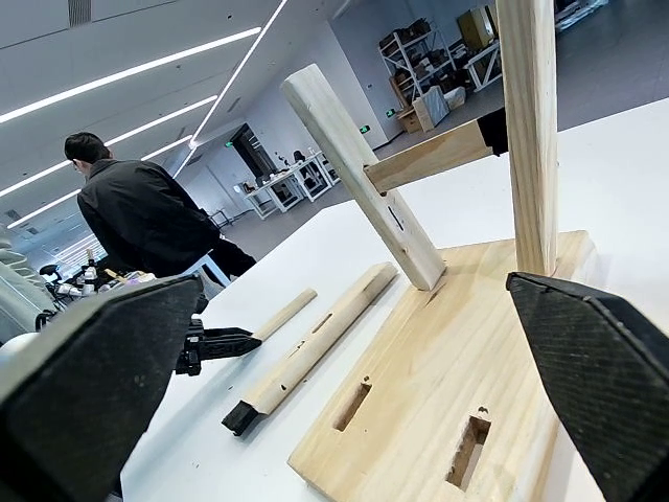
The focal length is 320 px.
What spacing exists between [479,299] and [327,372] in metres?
0.16

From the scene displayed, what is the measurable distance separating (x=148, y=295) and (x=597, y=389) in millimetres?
95

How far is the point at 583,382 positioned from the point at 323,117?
0.23 m

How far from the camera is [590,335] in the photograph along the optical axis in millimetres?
63

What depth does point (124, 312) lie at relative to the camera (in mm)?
63

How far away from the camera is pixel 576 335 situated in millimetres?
67

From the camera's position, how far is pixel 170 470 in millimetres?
329

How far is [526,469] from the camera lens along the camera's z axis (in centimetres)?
13.7

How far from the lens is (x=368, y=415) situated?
20.2cm

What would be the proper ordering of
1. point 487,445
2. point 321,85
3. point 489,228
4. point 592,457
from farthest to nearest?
point 489,228, point 321,85, point 487,445, point 592,457

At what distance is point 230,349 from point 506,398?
0.35 metres

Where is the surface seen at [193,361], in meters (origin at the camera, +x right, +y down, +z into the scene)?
(-0.188, 0.116, 0.387)

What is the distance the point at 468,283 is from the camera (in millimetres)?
249

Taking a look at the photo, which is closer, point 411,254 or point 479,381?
point 479,381

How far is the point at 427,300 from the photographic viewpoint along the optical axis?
0.862 ft

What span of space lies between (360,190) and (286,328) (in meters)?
0.26

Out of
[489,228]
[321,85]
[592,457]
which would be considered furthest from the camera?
[489,228]

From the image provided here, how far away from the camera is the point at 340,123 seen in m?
0.25

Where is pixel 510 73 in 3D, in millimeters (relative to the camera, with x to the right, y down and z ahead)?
(79, -93, 154)

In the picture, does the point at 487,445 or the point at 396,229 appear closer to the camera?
the point at 487,445

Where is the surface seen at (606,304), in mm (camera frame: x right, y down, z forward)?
(49, 7, 61)
